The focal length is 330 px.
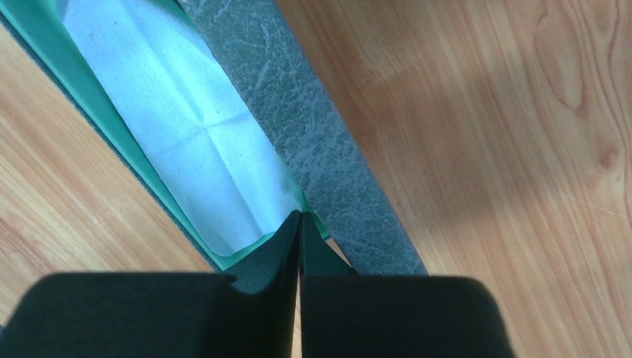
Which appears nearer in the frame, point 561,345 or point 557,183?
point 557,183

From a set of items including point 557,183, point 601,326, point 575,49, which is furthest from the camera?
point 601,326

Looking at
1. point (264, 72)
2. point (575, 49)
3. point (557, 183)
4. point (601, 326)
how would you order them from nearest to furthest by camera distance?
point (264, 72) → point (575, 49) → point (557, 183) → point (601, 326)

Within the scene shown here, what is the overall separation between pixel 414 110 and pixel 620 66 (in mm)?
85

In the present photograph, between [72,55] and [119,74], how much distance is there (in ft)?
0.062

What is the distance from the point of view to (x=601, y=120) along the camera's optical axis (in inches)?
5.75

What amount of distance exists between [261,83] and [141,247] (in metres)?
0.154

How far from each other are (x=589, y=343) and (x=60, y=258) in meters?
0.323

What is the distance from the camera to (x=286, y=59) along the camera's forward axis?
78 millimetres

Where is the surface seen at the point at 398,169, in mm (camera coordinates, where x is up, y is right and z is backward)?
(4, 41, -161)

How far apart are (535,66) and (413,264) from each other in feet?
0.343

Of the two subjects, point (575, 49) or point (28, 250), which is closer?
point (575, 49)

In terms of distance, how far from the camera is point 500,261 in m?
0.178

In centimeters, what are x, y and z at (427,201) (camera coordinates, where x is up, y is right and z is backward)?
(-1.1, 5.7, -16.6)

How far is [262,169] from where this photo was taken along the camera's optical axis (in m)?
0.152

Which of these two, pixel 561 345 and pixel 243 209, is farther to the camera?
pixel 561 345

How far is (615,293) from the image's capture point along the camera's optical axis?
18.1cm

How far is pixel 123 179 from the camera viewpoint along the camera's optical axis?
17.2 cm

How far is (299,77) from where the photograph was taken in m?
0.080

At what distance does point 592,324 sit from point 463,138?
14.3 centimetres

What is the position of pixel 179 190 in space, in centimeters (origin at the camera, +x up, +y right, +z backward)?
(-0.5, -6.4, -15.2)

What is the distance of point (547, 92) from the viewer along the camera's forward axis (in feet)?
0.469

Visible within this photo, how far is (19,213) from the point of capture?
184mm
